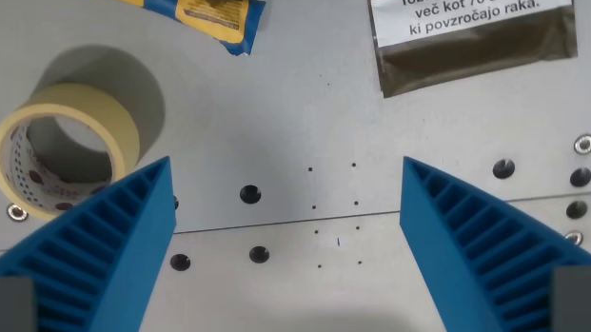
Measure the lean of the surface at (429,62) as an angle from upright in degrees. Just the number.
89
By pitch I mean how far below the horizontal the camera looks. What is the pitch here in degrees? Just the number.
65
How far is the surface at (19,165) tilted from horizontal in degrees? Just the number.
90
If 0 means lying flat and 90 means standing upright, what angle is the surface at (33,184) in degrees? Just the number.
90
